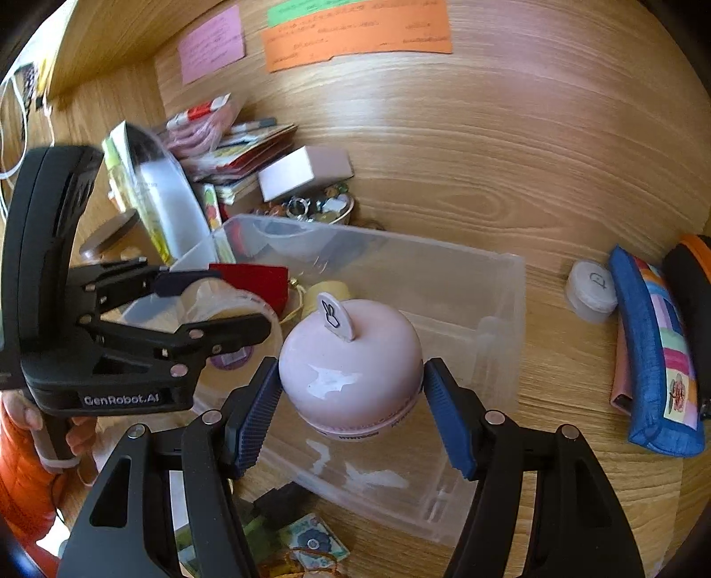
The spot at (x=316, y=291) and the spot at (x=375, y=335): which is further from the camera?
The spot at (x=316, y=291).
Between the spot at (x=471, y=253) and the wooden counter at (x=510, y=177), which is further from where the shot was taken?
The wooden counter at (x=510, y=177).
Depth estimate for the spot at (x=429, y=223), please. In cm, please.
28.6 cm.
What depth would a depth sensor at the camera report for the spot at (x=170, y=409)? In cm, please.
8.6 cm.
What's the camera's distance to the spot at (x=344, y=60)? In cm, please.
19.8 cm.
